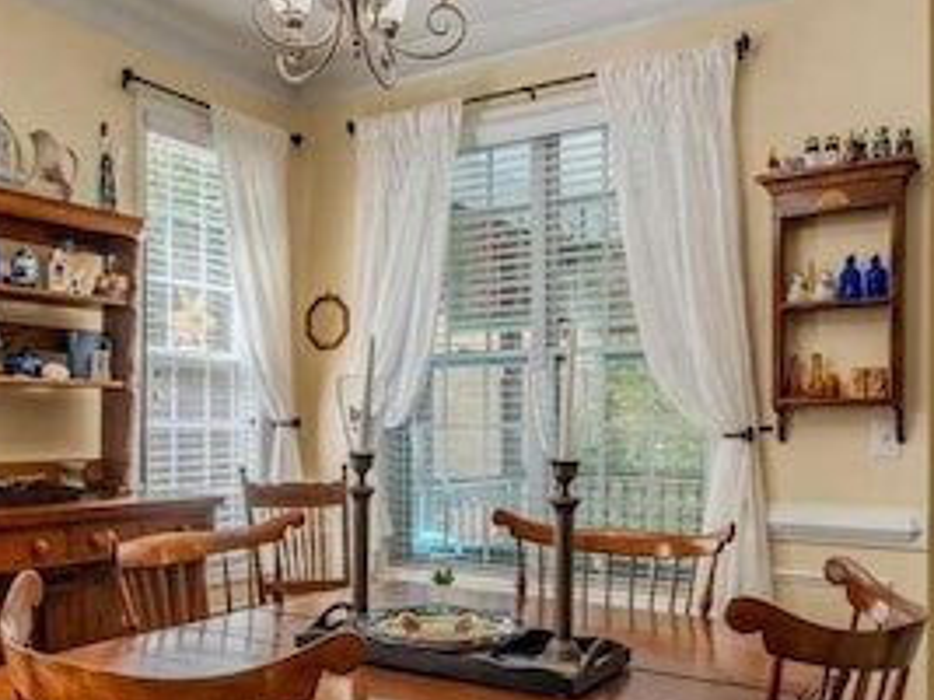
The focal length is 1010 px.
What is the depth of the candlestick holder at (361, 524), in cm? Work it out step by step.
Endpoints: (361, 448), (357, 620)
Real span ≈ 37.6 cm
Span in the image = √((361 - 357)² + (620 - 448)²) = 172 px
Distance = focal length · real span / span in the image = 1010 · 37.6 / 172 = 220.8 cm
